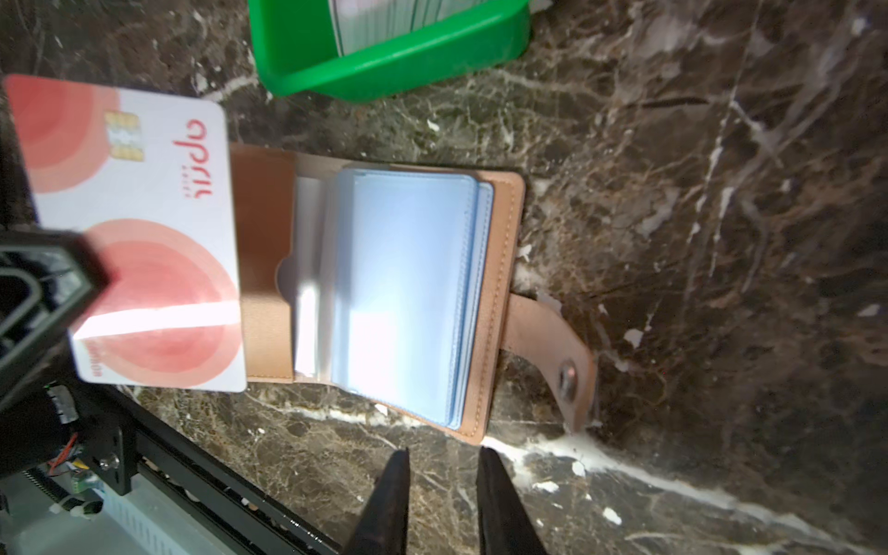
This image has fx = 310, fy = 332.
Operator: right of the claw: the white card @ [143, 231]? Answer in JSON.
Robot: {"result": false}
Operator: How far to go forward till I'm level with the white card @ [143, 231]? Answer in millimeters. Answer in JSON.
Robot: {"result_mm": 24}
